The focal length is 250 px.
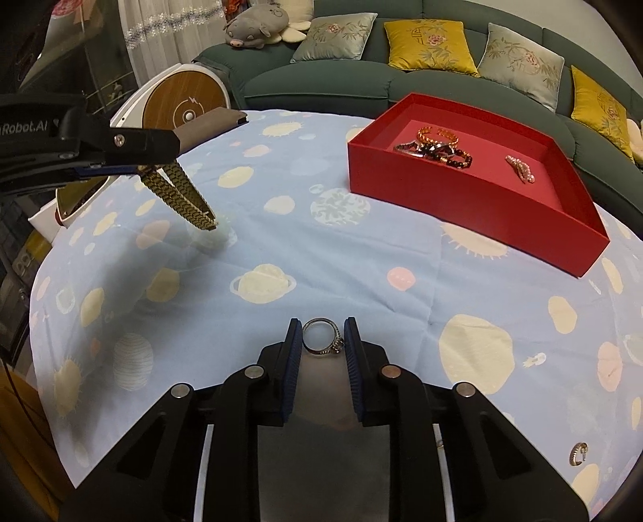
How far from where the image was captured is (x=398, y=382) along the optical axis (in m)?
0.070

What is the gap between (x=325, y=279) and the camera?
16.2 centimetres

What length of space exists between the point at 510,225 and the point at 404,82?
80.6 cm

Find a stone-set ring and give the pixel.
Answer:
[322,337]

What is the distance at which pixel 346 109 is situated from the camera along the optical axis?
811 millimetres

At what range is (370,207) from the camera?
0.666ft

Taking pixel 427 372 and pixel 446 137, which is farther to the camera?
pixel 446 137

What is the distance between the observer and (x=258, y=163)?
278 mm

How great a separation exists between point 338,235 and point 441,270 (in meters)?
0.080

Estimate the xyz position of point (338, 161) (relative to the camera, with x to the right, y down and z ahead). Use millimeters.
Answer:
(18, -109, 258)

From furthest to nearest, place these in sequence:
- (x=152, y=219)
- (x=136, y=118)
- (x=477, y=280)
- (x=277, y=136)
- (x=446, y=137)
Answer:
1. (x=136, y=118)
2. (x=277, y=136)
3. (x=446, y=137)
4. (x=152, y=219)
5. (x=477, y=280)

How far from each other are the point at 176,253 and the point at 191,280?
42mm

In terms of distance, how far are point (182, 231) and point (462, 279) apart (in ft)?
0.800

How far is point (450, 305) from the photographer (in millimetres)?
139

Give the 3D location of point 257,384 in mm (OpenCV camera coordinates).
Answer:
(-20, 40, 70)

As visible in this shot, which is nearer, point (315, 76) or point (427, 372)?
point (427, 372)

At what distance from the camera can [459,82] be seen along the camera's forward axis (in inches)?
24.49

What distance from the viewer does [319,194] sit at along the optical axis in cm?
22.2
